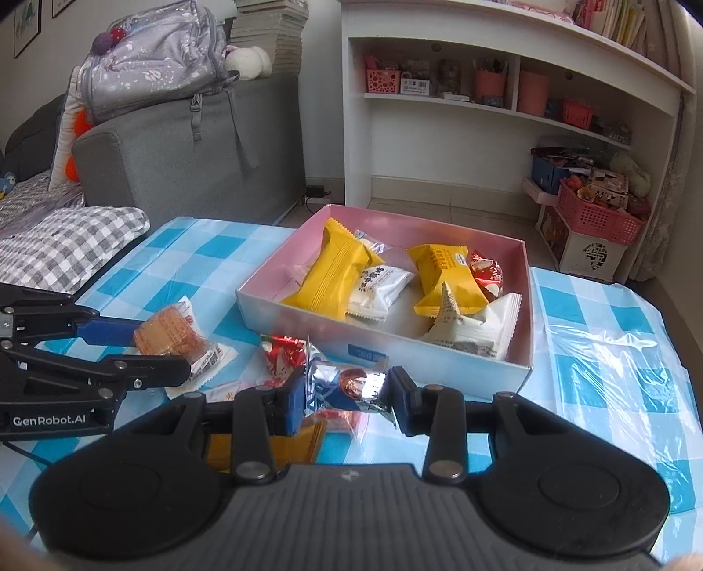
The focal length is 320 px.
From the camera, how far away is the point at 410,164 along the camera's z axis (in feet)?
3.90

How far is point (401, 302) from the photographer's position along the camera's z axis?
1.072 ft

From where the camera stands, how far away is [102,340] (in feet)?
0.53

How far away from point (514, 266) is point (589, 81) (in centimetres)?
108.9

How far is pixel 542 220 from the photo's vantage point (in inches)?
41.90

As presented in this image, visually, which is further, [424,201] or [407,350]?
[424,201]

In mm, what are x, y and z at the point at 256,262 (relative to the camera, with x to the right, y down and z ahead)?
(-111, -44, 389)

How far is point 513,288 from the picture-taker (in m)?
0.32

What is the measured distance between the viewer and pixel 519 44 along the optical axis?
512 mm

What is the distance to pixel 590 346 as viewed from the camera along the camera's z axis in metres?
0.27

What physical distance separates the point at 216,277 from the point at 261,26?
0.86 m

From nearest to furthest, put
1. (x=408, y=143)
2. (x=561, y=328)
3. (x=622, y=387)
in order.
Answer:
(x=622, y=387) < (x=561, y=328) < (x=408, y=143)

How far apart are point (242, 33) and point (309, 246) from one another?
0.86m

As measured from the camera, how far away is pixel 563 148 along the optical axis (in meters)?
0.87

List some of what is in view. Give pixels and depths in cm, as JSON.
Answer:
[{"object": "small foil-wrapped sweet", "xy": [352, 387], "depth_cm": 12.7}]

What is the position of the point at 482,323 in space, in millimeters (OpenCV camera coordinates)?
(97, 18, 222)

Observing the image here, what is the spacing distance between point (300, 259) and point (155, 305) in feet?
0.60

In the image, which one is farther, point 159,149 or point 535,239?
point 535,239
